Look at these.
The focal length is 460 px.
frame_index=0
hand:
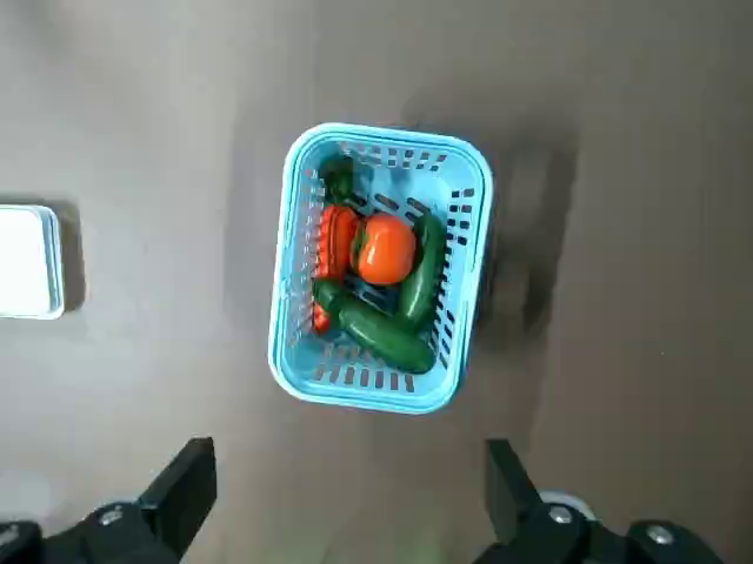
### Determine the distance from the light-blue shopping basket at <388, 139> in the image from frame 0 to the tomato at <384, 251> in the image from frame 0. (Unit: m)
Somewhere around 0.132 m.

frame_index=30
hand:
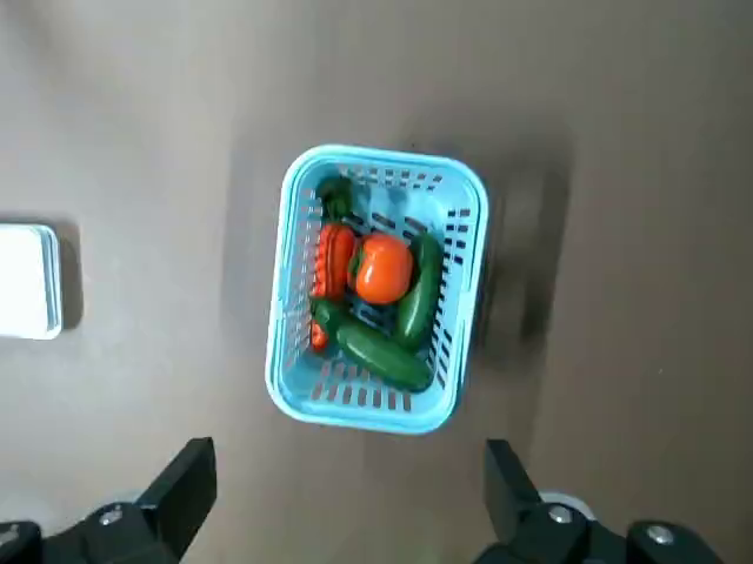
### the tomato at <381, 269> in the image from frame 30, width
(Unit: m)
0.071 m

